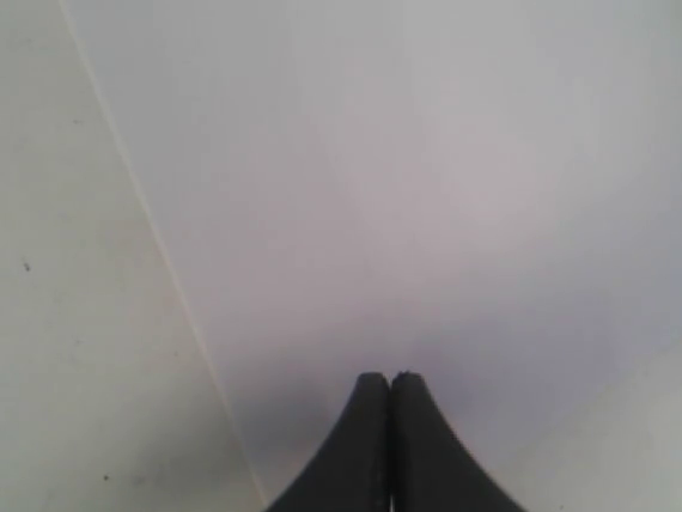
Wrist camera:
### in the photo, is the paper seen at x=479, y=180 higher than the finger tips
yes

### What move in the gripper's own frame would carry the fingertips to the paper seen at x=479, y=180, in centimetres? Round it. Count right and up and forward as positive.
(+2, +4, +5)

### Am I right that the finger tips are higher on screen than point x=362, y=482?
yes

